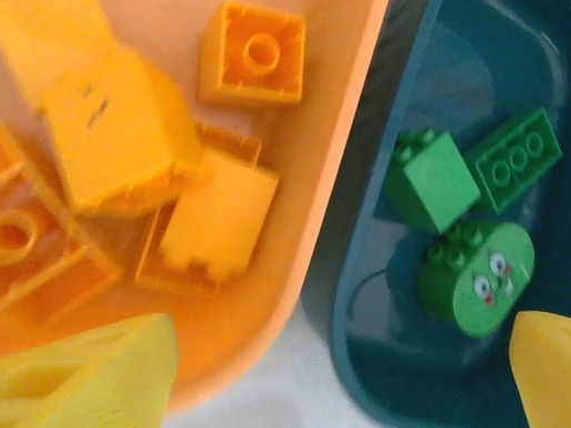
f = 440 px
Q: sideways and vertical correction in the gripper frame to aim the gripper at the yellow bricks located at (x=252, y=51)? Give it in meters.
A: Shift 0.033 meters left and 0.041 meters up.
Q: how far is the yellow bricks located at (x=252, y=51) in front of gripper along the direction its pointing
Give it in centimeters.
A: Estimated 9.9 centimeters.
